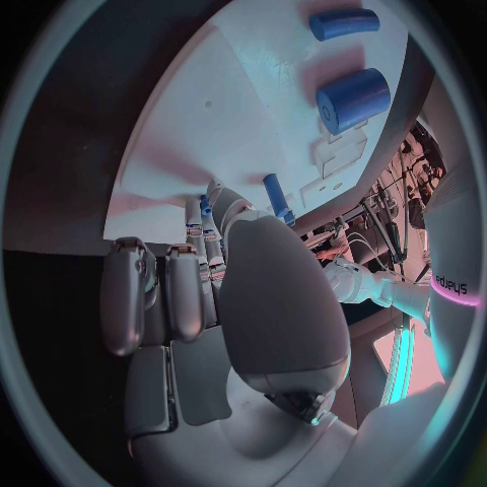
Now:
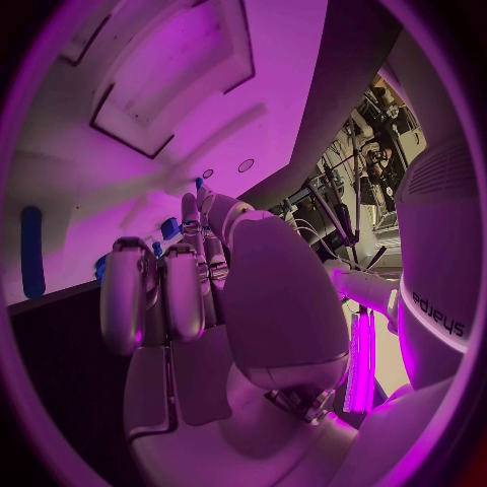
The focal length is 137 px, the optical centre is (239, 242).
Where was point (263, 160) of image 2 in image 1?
[343, 183]
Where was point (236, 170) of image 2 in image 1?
[331, 188]
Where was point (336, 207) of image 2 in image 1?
[387, 225]
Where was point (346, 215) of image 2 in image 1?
[395, 233]
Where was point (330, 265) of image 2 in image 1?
[378, 275]
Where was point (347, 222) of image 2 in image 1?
[396, 240]
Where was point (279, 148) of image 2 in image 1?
[353, 177]
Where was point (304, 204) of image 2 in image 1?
[356, 223]
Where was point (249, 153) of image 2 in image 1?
[340, 180]
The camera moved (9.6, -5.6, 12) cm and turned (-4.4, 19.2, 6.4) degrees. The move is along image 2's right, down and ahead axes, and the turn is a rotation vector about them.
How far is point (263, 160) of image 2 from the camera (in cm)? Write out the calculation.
Same point in image 1: (343, 183)
Lens distortion: too large to triangulate
Estimated depth ≈ 17.4 cm
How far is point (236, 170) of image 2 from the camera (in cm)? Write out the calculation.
Same point in image 1: (331, 188)
Lens distortion: too large to triangulate
Estimated depth ≈ 15.8 cm
